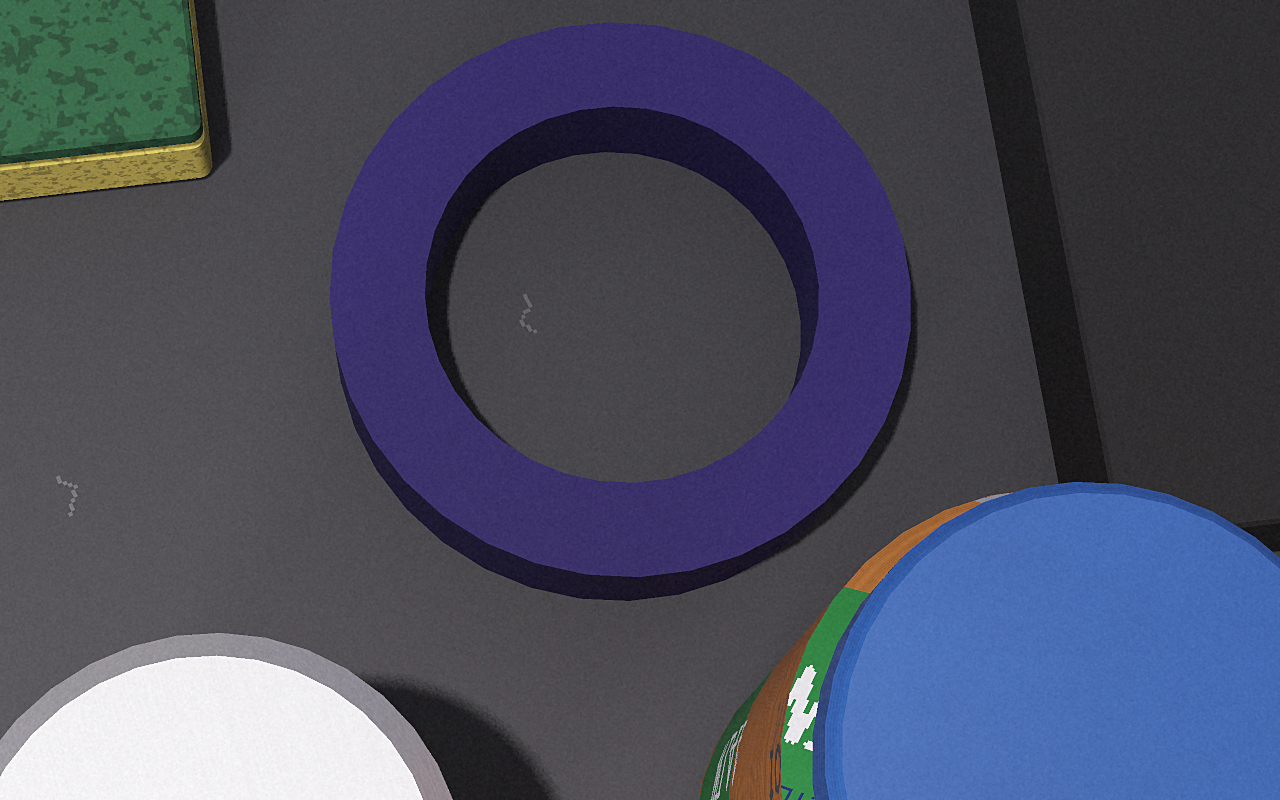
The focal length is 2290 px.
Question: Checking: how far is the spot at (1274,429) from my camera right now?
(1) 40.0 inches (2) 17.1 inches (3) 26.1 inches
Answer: 2

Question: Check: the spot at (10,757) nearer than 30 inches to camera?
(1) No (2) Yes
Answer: 2

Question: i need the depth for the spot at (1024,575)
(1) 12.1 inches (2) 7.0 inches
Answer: 1

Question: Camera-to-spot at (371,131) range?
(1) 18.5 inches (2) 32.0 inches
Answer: 1

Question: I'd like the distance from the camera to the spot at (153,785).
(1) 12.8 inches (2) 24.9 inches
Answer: 1

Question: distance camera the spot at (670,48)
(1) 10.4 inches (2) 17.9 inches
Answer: 2

